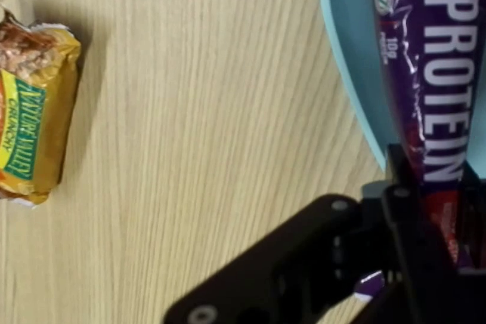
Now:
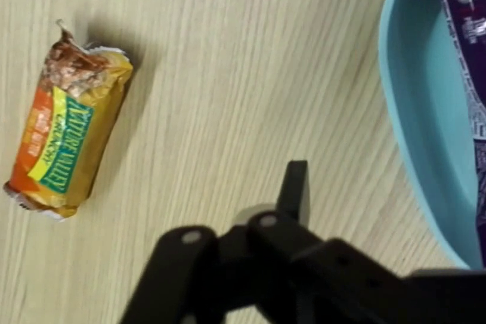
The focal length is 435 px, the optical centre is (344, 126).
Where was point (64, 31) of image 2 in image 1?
[5, 10]
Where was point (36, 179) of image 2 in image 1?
[0, 167]
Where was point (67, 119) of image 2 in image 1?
[19, 103]
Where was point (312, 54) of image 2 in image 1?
[262, 14]
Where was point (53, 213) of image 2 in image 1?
[24, 200]
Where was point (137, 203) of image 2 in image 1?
[108, 184]
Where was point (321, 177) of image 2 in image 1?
[286, 145]
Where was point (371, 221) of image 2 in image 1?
[341, 186]
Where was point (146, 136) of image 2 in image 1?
[107, 115]
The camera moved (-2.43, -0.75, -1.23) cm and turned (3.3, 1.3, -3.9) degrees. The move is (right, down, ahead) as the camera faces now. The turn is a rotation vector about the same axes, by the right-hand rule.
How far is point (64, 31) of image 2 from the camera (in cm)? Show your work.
Same point in image 1: (5, 10)
Lens distortion: small
With the camera's turn undone = (5, 10) rotated by (-3.3, -1.3, 3.9) degrees = (2, 12)
Disparity in x = 2 - 64 = -62 px
Pixels from centre = 2 - 344 = -342 px
Depth = (focal length * move right - pixels from centre * move ahead) / disparity = (435 * (-2.43) - (-342) * (-1.23)) / (-62) = (-1057.05 - 420.66) / (-62) = -1477.71 / (-62) = 23.8 cm
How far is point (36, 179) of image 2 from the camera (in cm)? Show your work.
Same point in image 1: (0, 167)
Lens distortion: small
With the camera's turn undone = (0, 167) rotated by (-3.3, -1.3, 3.9) degrees = (-21, 169)
Disparity in x = -21 - 36 = -57 px
Pixels from centre = -21 - 344 = -365 px
Depth = (focal length * move right - pixels from centre * move ahead) / disparity = (435 * (-2.43) - (-365) * (-1.23)) / (-57) = (-1057.05 - 448.95) / (-57) = -1506 / (-57) = 26.4 cm
